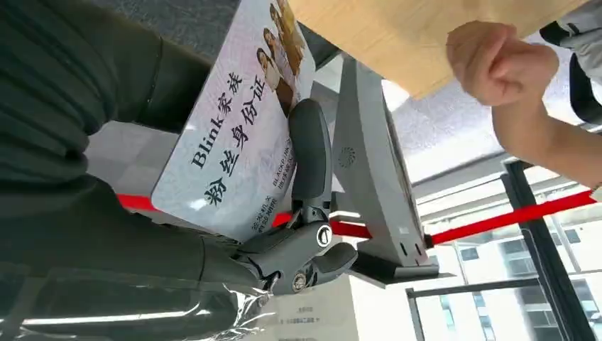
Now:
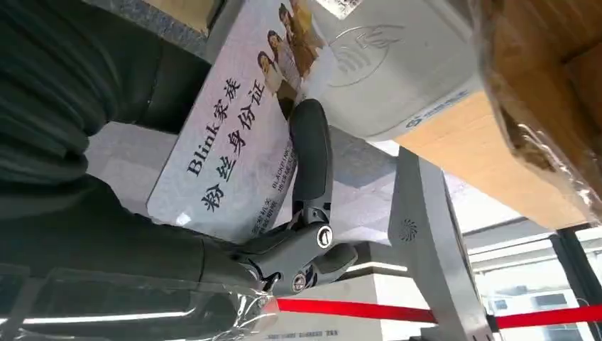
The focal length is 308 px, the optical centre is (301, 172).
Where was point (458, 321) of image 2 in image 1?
[388, 233]
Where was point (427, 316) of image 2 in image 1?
[363, 232]
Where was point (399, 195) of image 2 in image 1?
[340, 126]
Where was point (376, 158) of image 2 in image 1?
[326, 99]
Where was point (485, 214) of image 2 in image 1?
[441, 158]
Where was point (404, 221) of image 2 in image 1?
[344, 148]
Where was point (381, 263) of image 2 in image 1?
[348, 212]
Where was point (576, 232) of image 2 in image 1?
[524, 171]
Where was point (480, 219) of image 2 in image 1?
[437, 163]
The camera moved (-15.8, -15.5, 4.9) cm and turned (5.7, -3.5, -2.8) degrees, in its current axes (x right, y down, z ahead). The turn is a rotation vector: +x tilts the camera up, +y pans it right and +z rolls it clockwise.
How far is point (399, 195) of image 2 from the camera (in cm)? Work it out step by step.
Match in image 1: (340, 126)
Lens distortion: small
Corrected for the turn = (340, 126) rotated by (-5.7, 3.5, 2.8) degrees = (360, 159)
Shift in x = 360 - 399 = -39 px
Pixels from centre = 360 - 301 = 59 px
Depth = (focal length * move right - pixels from centre * move ahead) / shift = (308 * (-15.8) - 59 * 4.9) / (-39) = (-4866.4 - 289.1) / (-39) = -5155.5 / (-39) = 132.2 cm
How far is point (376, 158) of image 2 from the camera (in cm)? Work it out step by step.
Match in image 1: (326, 99)
Lens distortion: small
Corrected for the turn = (326, 99) rotated by (-5.7, 3.5, 2.8) degrees = (347, 132)
Shift in x = 347 - 376 = -29 px
Pixels from centre = 347 - 301 = 46 px
Depth = (focal length * move right - pixels from centre * move ahead) / shift = (308 * (-15.8) - 46 * 4.9) / (-29) = (-4866.4 - 225.4) / (-29) = -5091.8 / (-29) = 175.6 cm
